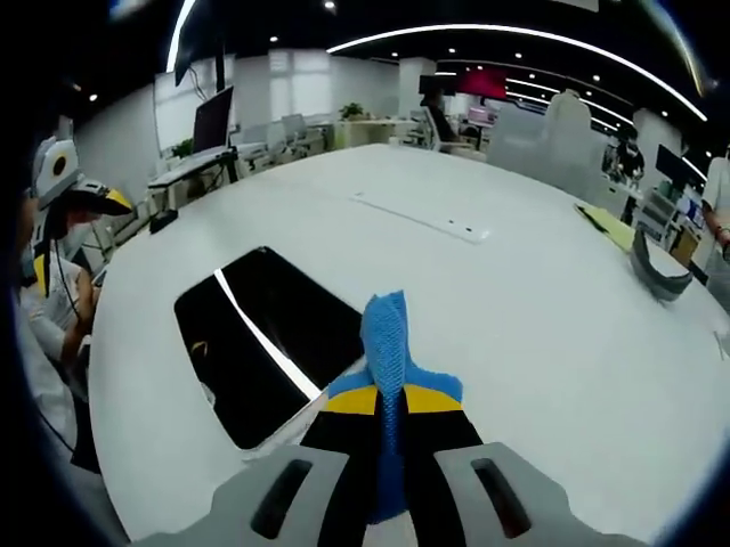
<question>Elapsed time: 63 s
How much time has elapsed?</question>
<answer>63 seconds have elapsed.</answer>
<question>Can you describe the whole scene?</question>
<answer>A gripper with black and yellow fingers is holding a piece of blue cloth over a white table. A shiny black panel lies on the table, along with a flat white strip and something yellow near the far edge. Behind it is an office with desks, monitors, chairs and a few people.</answer>
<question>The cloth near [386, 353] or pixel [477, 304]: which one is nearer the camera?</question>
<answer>The cloth near [386, 353].</answer>
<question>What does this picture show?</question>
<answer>It shows a gripper pinching a blue cloth above a white table in an office, next to a glossy black panel.</answer>
